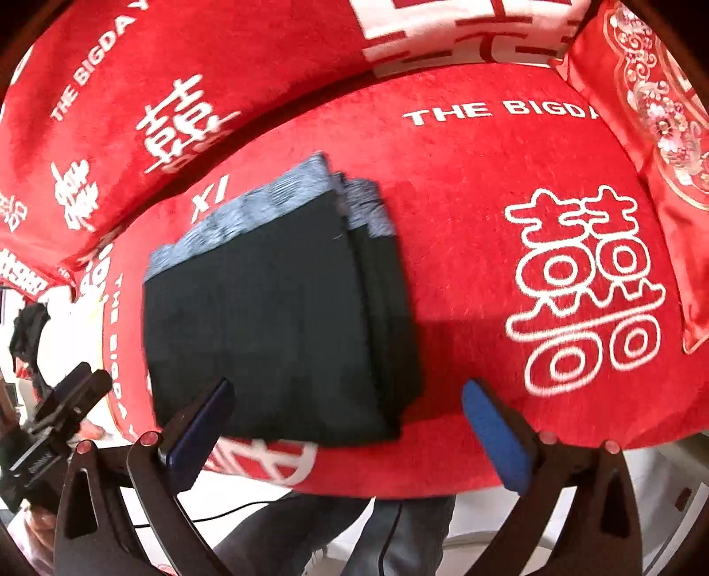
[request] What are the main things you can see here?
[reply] Folded cloth, red covers, red cushion, grippers, someone's legs
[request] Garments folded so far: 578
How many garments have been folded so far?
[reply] 578 garments
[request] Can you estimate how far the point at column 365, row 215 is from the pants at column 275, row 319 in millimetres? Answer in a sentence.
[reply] Going straight from the pants at column 275, row 319 to the point at column 365, row 215 covers 90 mm.
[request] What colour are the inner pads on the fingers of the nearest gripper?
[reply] The pads are blue.
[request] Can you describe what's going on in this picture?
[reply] A gripper with two open fingers is held over a dark folded piece of cloth resting on a red, sofa-like surface. The red fabric is decorated with pale Chinese characters and English lettering. Someone's legs can be seen at the bottom, and another gripper is partly visible at the left.
